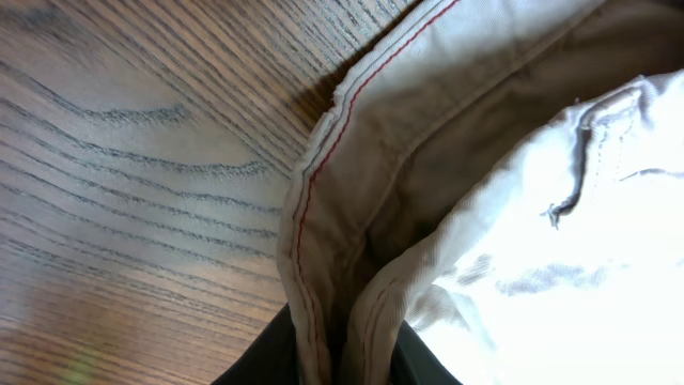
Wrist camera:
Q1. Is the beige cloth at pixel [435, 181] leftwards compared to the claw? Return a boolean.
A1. False

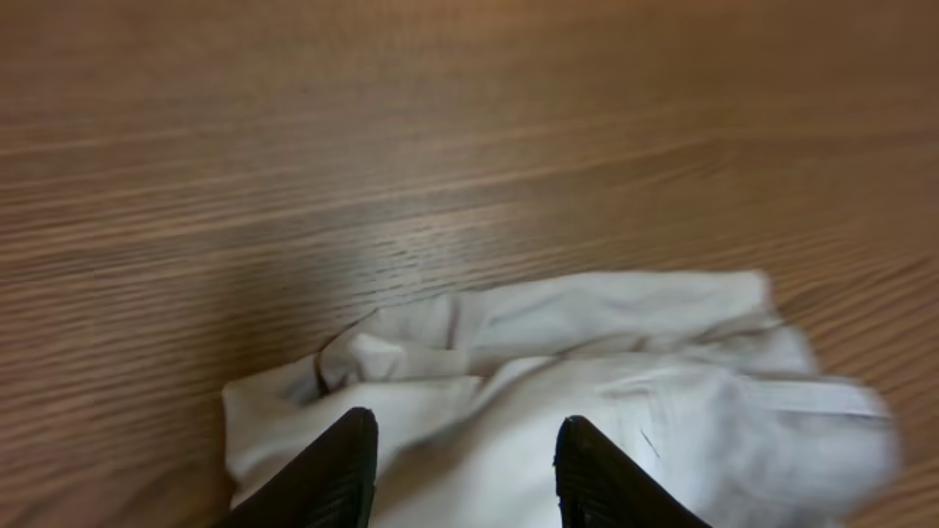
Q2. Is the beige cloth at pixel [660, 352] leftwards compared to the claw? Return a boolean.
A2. False

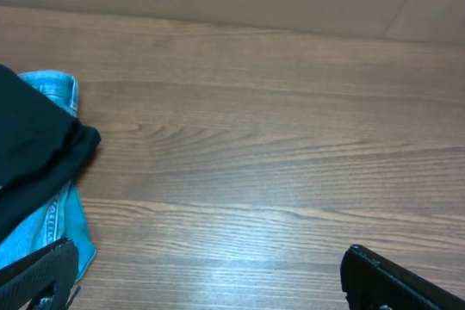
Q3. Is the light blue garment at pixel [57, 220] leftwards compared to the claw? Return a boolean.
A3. True

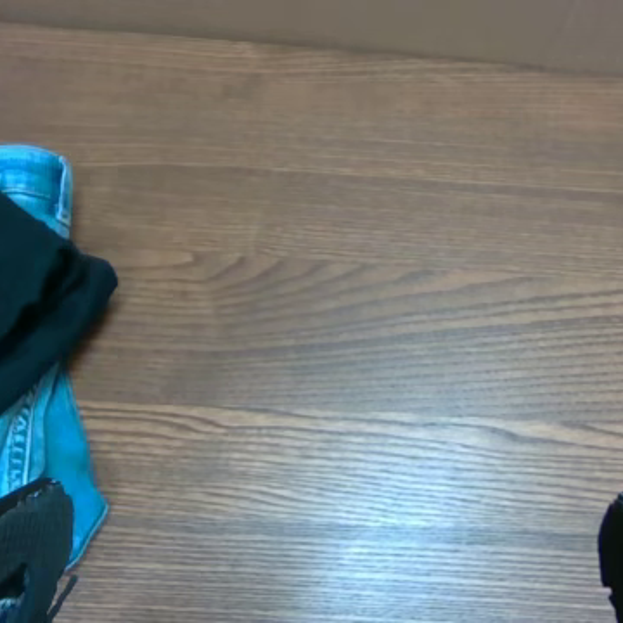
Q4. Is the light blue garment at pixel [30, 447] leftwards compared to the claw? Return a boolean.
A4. True

